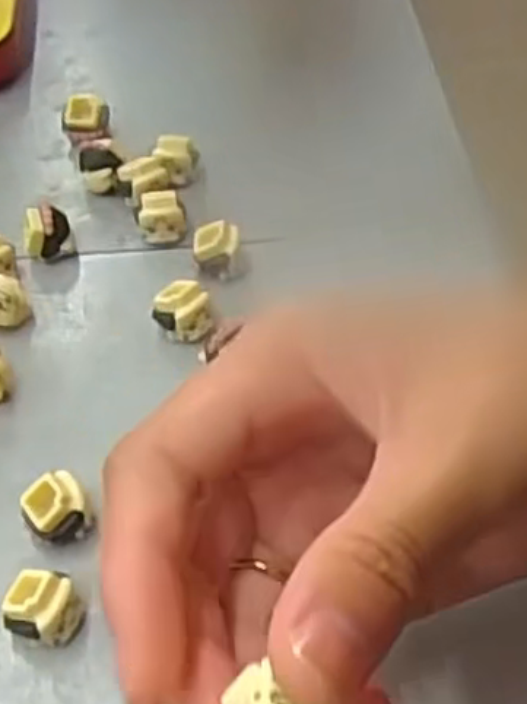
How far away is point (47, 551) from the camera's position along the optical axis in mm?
233

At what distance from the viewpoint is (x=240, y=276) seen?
29.8 centimetres

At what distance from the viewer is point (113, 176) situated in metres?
0.317

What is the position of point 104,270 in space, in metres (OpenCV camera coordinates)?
(-0.049, -0.025, 0.303)

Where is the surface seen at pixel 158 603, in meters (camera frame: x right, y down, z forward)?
(-0.016, 0.039, 0.150)

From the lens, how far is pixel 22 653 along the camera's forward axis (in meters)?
0.215

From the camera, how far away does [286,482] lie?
19.4 cm

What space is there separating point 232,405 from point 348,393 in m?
0.021

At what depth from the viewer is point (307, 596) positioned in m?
0.144

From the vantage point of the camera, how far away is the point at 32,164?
1.114 ft

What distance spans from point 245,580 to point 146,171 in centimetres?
16.3

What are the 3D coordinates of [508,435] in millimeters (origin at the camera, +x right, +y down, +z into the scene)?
(40, 14, 162)

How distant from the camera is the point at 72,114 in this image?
0.336 m

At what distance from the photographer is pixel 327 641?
13.8cm

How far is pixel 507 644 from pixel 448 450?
0.270 feet
